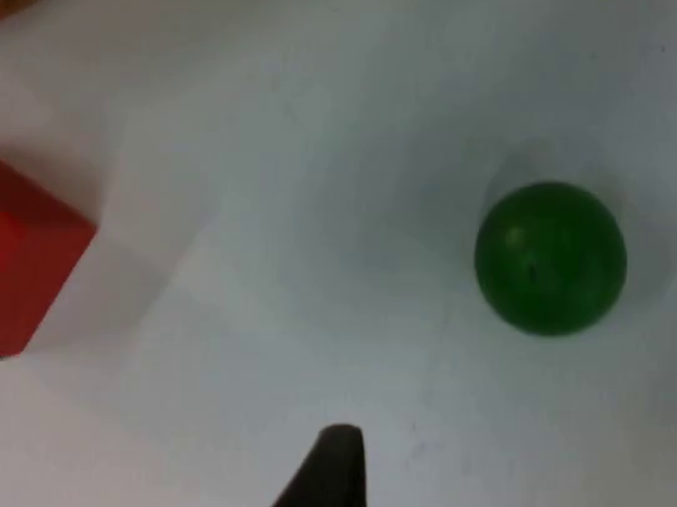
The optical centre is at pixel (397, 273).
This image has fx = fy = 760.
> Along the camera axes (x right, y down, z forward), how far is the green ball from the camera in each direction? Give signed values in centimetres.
(4.2, -0.4, 21.0)
